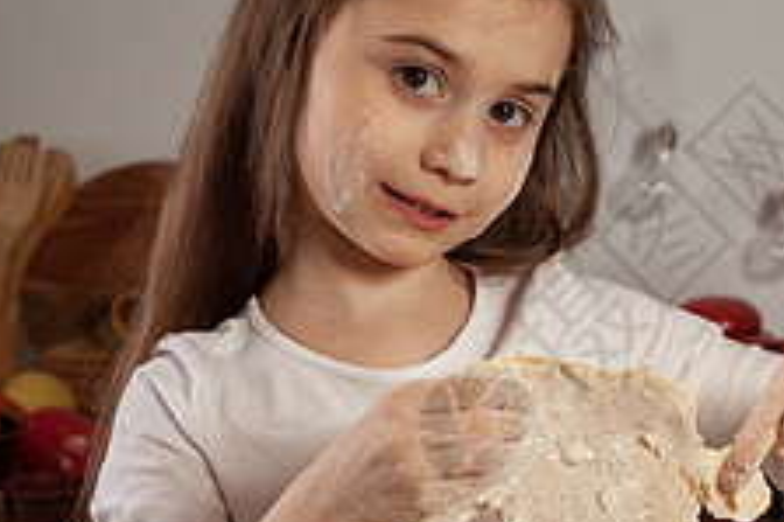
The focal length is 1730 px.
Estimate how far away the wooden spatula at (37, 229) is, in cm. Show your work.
Opposite edges: (65, 150), (13, 319)
Physical span ~ 22.4 cm
Span in the image = sqrt((65 - 13)**2 + (319 - 150)**2) = 177 px
Distance = focal length * physical span / span in the image = 1730 * 22.4 / 177 = 218.9 cm
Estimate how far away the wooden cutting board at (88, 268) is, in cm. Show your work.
Opposite edges: (172, 162), (32, 348)
Physical span ~ 29.6 cm
Span in the image = sqrt((172 - 32)**2 + (348 - 162)**2) = 233 px
Distance = focal length * physical span / span in the image = 1730 * 29.6 / 233 = 219.8 cm
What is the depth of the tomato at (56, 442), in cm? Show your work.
Opposite edges: (17, 442), (93, 442)
Physical span ~ 8.3 cm
Span in the image = 93 - 17 = 76 px
Distance = focal length * physical span / span in the image = 1730 * 8.3 / 76 = 188.9 cm
